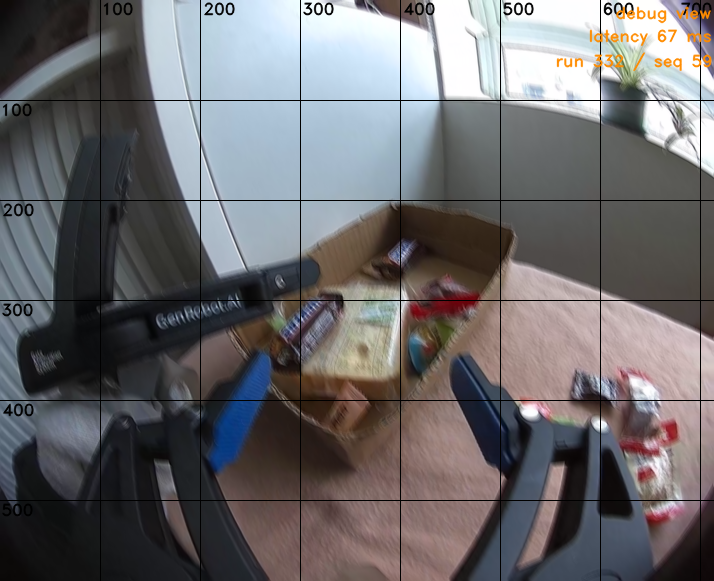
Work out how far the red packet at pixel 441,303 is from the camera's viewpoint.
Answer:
19.9 cm
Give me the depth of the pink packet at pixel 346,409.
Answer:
16.7 cm
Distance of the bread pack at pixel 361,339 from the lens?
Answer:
19.9 cm
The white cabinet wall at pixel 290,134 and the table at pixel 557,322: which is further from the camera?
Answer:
the white cabinet wall
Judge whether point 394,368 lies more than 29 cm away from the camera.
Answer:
no
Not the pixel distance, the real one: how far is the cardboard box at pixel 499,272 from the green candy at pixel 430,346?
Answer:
8.0 cm
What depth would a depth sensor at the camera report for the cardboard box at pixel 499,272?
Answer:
19.7 cm
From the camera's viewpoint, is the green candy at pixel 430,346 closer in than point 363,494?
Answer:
no
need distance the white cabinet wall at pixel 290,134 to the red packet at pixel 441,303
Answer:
27.3 cm
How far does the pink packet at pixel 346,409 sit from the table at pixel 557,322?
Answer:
21.8 cm
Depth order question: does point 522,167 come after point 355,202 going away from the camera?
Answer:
yes
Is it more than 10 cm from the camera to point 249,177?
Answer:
yes
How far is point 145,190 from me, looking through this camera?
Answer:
27.6 cm
